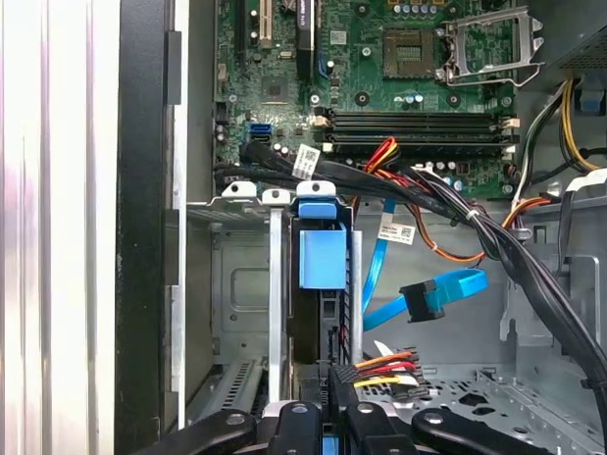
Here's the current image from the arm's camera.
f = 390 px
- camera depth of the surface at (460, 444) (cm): 9.8
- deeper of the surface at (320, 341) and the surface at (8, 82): surface at (8, 82)
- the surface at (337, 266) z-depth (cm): 17.4
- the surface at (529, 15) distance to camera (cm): 30.9
